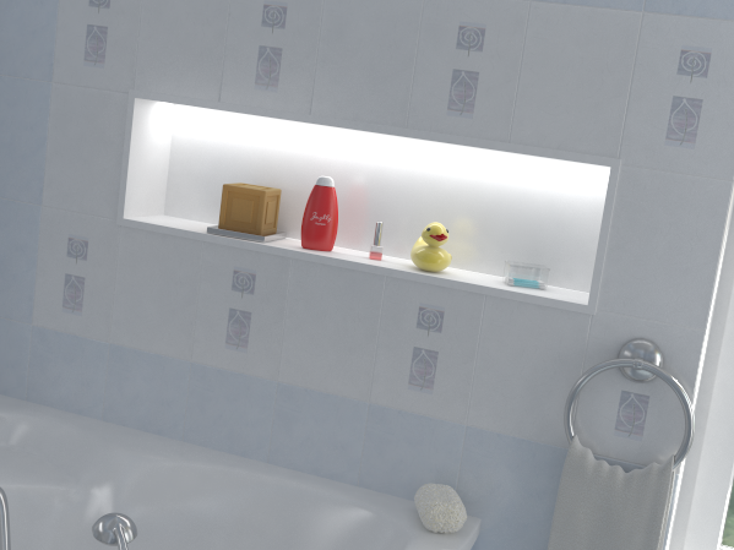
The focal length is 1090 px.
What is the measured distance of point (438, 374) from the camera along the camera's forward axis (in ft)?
8.58

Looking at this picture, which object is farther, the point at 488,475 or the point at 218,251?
the point at 218,251

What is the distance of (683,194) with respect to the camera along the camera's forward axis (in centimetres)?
237

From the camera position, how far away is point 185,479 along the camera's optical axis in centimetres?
273

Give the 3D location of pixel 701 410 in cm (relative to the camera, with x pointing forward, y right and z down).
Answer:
(260, 81, 33)

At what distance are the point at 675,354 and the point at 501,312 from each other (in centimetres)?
41

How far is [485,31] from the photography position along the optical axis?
2.49m

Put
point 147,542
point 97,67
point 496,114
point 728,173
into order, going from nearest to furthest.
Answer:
point 728,173 → point 496,114 → point 147,542 → point 97,67

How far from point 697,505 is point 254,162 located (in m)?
1.45

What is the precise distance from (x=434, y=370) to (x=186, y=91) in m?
0.95

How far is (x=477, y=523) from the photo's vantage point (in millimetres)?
2572

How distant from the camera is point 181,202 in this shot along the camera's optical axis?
3048 millimetres

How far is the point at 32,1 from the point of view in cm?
294

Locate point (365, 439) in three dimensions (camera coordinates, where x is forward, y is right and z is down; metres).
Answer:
(2.70, 0.00, 0.41)

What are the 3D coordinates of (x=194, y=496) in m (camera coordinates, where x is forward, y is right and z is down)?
(2.71, -0.43, 0.55)

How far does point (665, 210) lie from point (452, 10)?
67cm

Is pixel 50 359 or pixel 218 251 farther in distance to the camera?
pixel 50 359

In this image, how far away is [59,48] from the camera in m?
2.92

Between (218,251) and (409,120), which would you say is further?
(218,251)

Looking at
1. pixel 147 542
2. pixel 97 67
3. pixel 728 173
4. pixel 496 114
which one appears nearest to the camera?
pixel 728 173

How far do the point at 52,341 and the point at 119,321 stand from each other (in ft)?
0.75

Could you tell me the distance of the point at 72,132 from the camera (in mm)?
2929

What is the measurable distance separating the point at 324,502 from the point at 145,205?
95 cm
